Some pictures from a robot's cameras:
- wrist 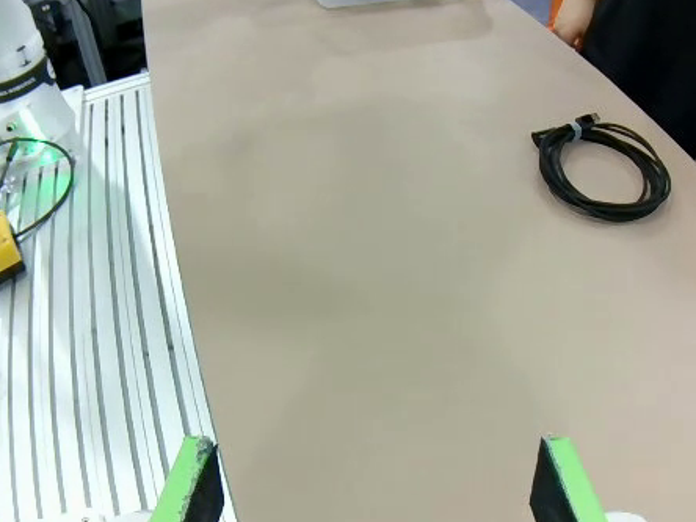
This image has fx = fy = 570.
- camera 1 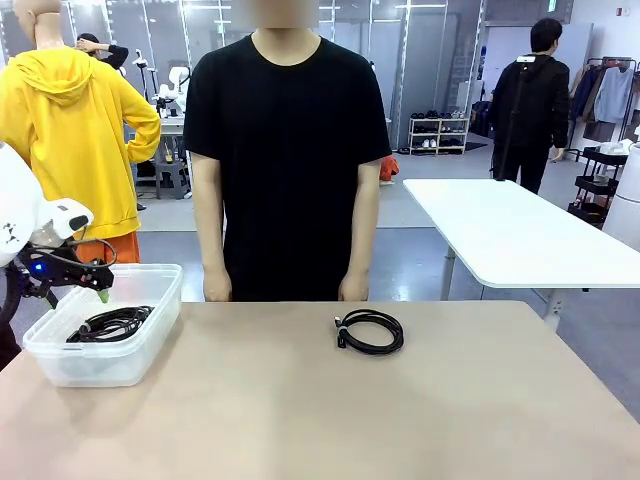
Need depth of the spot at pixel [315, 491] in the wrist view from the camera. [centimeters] 36.3 cm.
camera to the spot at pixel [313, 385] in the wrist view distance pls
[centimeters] 41.8 cm.
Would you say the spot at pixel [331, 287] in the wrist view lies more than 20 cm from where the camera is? Yes.
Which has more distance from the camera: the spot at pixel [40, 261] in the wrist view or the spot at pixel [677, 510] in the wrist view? The spot at pixel [40, 261] in the wrist view.
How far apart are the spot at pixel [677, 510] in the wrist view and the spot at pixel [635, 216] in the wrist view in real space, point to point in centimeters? 29.5 cm.
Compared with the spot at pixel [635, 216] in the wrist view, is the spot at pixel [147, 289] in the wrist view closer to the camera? No.
